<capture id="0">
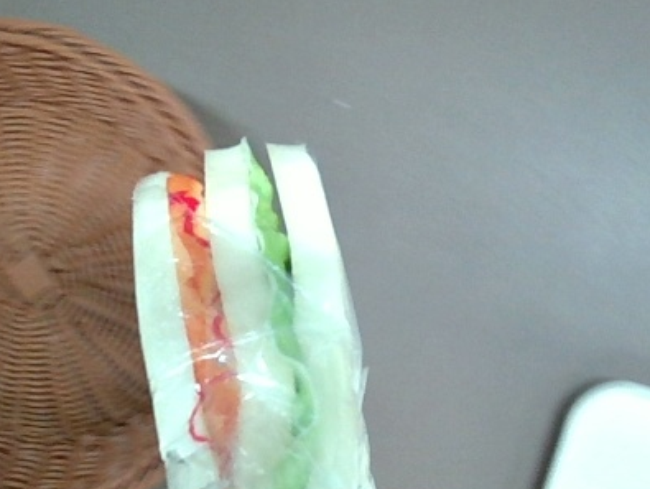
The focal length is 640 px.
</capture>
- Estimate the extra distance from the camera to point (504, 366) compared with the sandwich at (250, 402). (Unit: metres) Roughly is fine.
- 0.27 m
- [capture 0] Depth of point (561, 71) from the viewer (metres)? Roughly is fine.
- 0.39 m
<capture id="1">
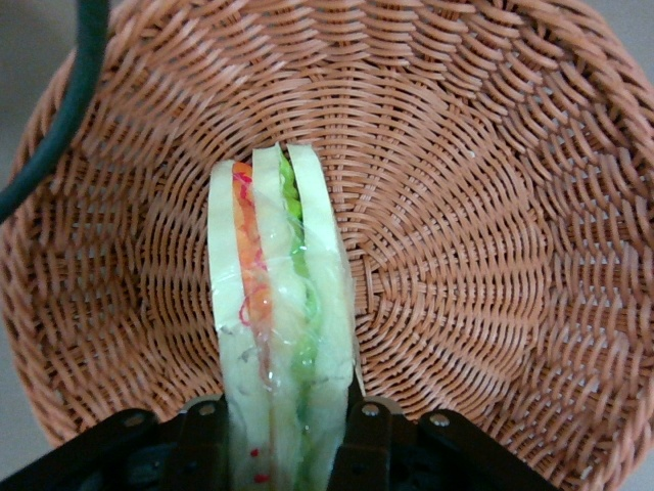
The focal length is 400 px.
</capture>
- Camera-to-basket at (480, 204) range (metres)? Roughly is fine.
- 0.20 m
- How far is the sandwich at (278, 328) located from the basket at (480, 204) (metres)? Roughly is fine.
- 0.12 m
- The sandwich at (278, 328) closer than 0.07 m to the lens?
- nope
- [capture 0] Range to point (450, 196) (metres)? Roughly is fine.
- 0.40 m
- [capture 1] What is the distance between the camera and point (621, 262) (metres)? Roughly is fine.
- 0.17 m
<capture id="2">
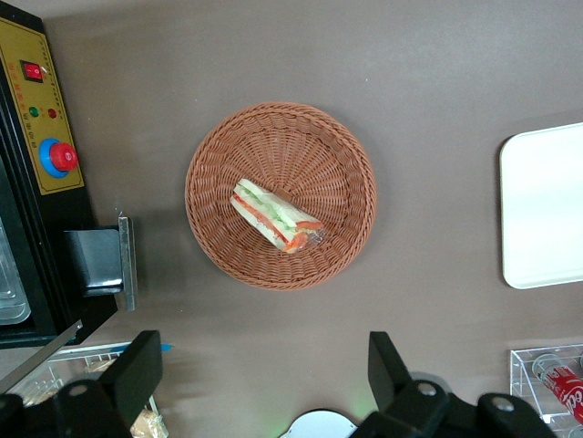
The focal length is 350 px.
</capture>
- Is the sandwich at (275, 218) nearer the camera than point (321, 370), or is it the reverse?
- the sandwich at (275, 218)
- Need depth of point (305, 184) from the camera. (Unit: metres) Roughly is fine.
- 0.57 m
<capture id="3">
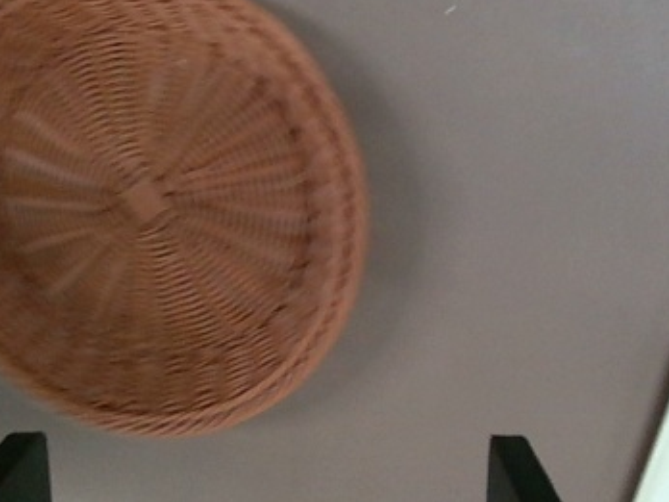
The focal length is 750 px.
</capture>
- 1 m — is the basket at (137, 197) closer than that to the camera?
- yep
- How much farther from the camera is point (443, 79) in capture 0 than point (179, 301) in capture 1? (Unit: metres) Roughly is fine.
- 0.19 m
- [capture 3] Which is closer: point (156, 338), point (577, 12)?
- point (577, 12)
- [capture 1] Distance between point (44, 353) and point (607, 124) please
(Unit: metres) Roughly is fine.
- 0.26 m
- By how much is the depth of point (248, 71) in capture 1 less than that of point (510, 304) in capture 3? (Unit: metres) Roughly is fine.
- 0.29 m
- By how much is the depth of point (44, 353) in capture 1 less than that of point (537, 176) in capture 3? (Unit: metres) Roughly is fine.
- 0.27 m
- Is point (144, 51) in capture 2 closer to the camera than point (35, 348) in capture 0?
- nope
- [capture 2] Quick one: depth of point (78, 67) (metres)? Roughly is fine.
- 0.55 m
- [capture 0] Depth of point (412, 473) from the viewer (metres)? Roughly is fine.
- 0.40 m
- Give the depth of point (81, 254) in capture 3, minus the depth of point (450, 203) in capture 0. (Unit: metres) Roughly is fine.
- 0.10 m
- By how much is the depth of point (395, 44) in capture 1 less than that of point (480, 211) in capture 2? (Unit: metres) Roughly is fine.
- 0.40 m
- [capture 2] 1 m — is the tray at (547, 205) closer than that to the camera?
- yep
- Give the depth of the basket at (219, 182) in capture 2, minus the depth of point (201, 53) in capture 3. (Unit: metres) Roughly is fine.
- 0.13 m
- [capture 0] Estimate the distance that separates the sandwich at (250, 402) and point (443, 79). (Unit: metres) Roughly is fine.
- 0.31 m
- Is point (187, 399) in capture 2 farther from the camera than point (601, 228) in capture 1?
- yep
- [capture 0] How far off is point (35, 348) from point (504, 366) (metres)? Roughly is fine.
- 0.30 m
